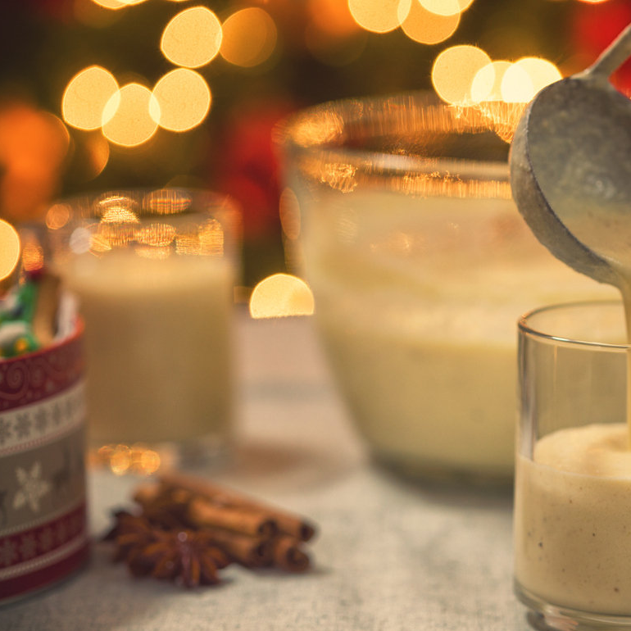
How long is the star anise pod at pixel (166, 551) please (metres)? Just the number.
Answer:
0.043
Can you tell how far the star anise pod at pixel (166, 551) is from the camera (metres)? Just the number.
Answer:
0.588
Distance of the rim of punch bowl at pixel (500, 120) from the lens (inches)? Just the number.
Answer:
28.0
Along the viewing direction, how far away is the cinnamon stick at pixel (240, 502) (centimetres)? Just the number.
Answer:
62.4
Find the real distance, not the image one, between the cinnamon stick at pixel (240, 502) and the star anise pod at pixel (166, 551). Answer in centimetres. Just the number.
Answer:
4.4
